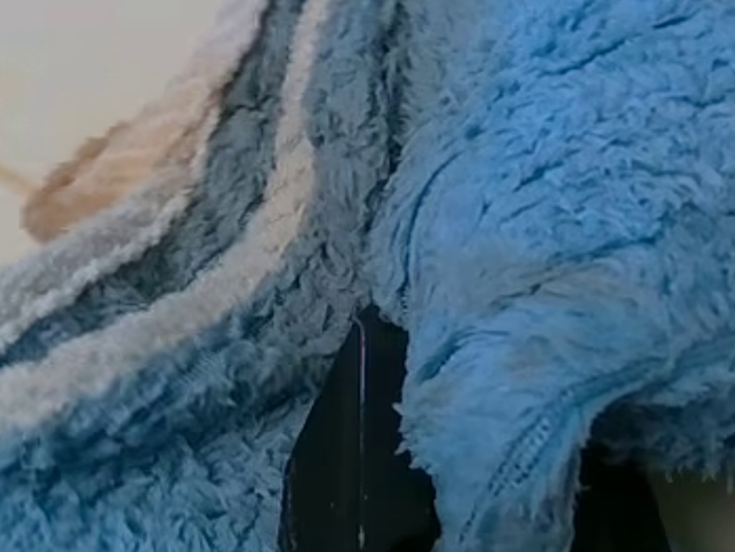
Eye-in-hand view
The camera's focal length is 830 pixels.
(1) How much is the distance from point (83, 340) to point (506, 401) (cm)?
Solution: Roughly 5.2 centimeters in a straight line.
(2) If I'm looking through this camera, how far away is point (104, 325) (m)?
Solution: Estimated at 0.105 meters.
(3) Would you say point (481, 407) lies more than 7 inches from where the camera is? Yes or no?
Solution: no
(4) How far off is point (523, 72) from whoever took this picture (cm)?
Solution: Point (523, 72) sits about 9.7 centimeters away.
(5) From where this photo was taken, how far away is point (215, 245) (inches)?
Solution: About 4.4 inches from the camera.
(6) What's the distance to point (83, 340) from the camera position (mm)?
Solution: Approximately 101 millimeters.
